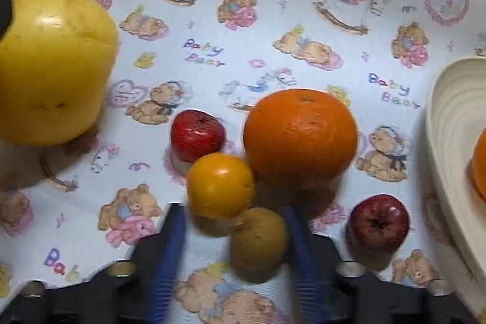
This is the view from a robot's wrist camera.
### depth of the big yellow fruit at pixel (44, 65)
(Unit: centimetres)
10.7 centimetres

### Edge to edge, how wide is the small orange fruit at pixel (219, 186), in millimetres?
27 millimetres

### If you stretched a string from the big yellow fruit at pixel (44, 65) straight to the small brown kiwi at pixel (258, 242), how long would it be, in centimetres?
11.0 centimetres

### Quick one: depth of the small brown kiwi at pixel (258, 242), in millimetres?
102 millimetres

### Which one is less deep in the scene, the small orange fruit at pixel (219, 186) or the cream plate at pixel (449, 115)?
the small orange fruit

